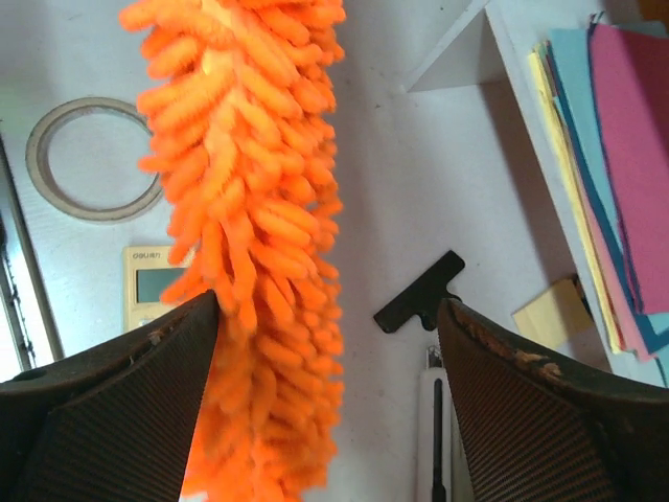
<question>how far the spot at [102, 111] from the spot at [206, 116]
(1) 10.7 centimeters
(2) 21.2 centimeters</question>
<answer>(2) 21.2 centimeters</answer>
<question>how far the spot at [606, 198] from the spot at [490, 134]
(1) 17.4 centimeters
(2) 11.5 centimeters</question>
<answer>(1) 17.4 centimeters</answer>
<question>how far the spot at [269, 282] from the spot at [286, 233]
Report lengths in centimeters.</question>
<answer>1.9 centimeters</answer>
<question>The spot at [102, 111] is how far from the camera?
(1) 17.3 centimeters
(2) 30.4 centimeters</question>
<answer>(2) 30.4 centimeters</answer>
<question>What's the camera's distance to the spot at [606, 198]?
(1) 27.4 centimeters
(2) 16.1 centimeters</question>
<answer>(1) 27.4 centimeters</answer>
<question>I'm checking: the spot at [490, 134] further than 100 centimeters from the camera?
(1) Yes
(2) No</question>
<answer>(2) No</answer>
